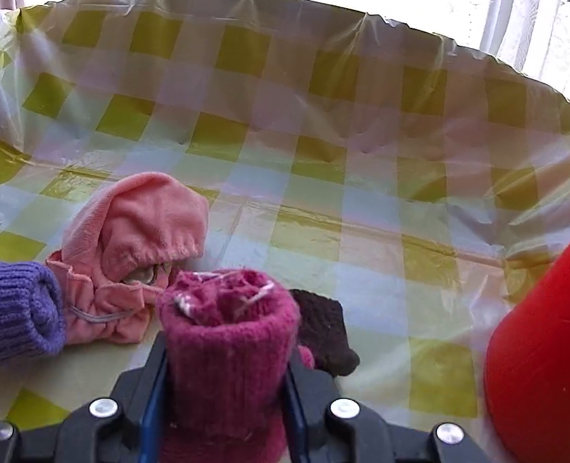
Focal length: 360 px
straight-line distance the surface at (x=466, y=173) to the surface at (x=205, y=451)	37.0 cm.
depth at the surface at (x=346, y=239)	29.4 cm.
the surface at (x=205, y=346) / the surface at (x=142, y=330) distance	13.5 cm.
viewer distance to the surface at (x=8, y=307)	12.9 cm.
